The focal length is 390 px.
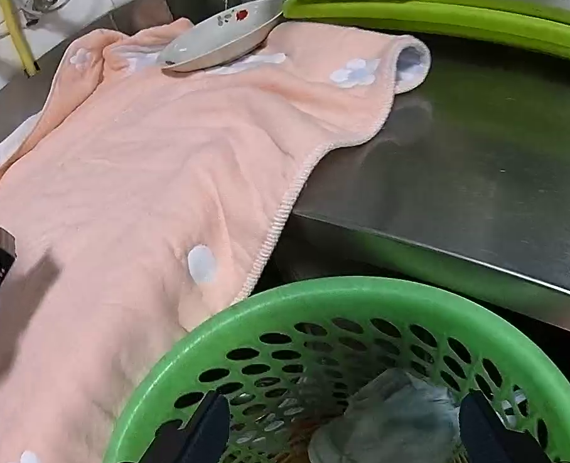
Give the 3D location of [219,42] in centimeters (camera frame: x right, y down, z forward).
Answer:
(-9.7, -26.3, 48.5)

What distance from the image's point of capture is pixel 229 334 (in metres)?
0.223

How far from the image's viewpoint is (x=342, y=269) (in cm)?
24.3

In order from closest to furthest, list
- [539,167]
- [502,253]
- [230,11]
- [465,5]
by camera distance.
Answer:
[502,253] → [539,167] → [465,5] → [230,11]

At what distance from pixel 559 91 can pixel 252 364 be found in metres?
0.328

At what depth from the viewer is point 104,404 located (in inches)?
7.67

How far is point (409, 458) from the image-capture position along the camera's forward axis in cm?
22.6

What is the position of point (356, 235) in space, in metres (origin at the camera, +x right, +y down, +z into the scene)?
(0.039, 0.002, 0.211)

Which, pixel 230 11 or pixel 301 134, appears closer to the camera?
pixel 301 134

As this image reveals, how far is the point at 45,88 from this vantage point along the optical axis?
543 mm

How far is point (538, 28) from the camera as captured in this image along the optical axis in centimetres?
22.4

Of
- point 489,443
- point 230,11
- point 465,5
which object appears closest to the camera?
point 489,443

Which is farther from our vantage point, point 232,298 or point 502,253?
point 232,298

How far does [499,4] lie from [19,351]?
0.438m

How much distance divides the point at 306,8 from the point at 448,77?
0.516ft

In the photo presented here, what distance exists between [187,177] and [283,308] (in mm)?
115

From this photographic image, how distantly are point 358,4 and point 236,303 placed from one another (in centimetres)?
27.9

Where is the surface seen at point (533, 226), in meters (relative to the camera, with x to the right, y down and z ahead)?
(0.130, -0.007, 0.175)

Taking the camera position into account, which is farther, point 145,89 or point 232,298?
point 145,89

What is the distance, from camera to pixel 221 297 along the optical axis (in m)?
0.243

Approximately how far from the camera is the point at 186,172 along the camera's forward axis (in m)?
0.267

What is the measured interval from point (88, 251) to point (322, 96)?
201mm

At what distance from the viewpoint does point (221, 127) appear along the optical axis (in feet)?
0.969
